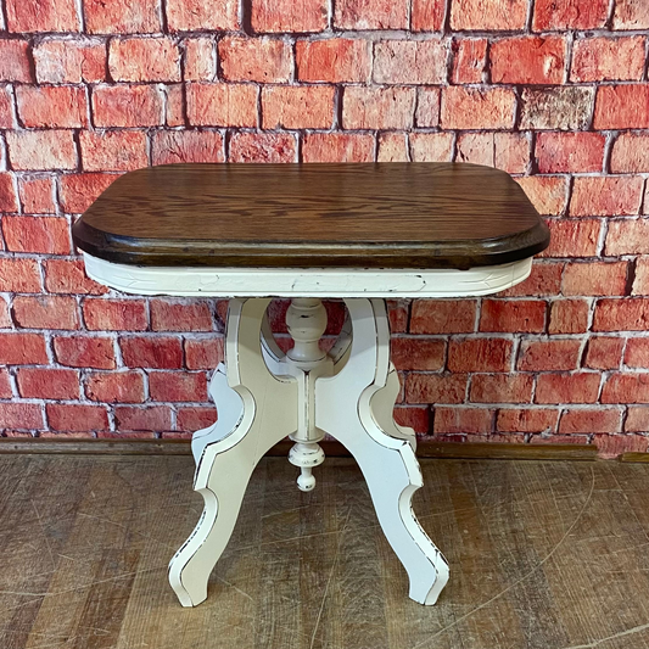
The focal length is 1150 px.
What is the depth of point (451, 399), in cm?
243.6
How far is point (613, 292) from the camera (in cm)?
231.1
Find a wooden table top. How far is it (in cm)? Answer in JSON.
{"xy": [314, 217], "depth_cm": 178.2}
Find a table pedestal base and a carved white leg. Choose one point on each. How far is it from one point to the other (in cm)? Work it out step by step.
Table pedestal base: at (306, 418), depth ≈ 208.3 cm
Carved white leg: at (233, 445), depth ≈ 201.1 cm
Gap across the image ≈ 13.4 cm
Depth gap = 208.3 − 201.1 = 7.2 cm
Distance = √(gap across the image² + depth gap²) = √(13.4² + 7.2²) = 15.2 cm
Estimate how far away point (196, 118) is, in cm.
216.9
